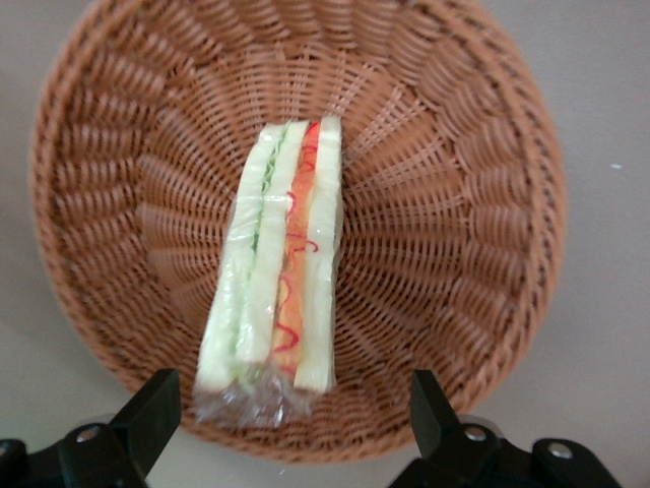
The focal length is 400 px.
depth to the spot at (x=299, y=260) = 17.2 centimetres
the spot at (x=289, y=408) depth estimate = 15.1 centimetres
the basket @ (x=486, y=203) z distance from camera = 22.0 centimetres
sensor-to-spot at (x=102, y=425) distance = 10.9 centimetres
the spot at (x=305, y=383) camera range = 14.9 centimetres
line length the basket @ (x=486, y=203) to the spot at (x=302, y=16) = 14.2 centimetres
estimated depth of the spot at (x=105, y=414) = 35.2 centimetres
